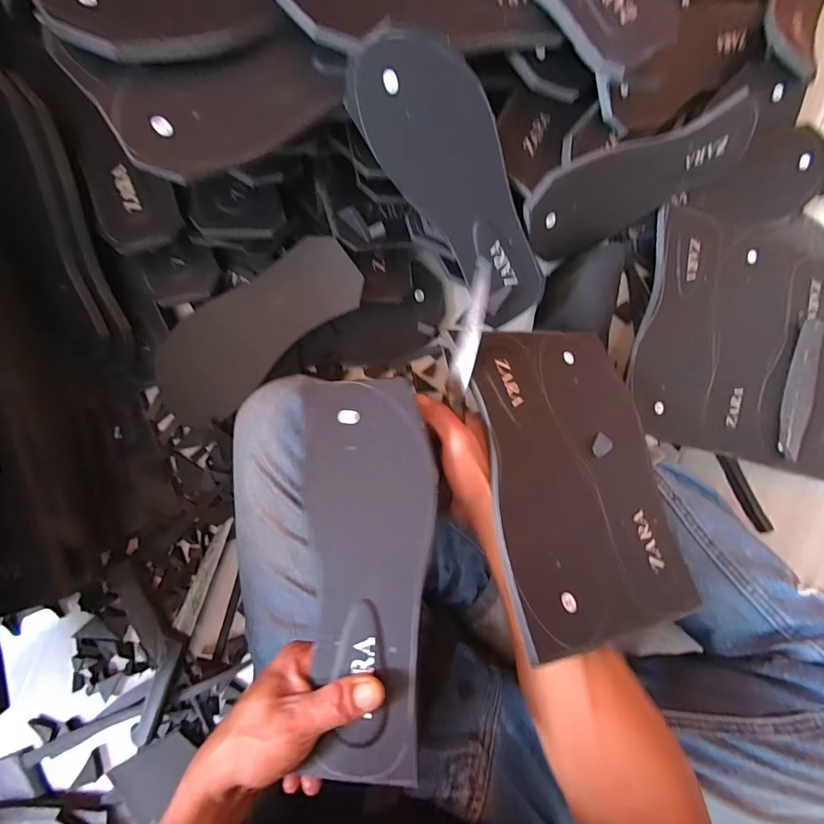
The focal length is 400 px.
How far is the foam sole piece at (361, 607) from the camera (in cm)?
28.1
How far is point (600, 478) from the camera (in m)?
0.34
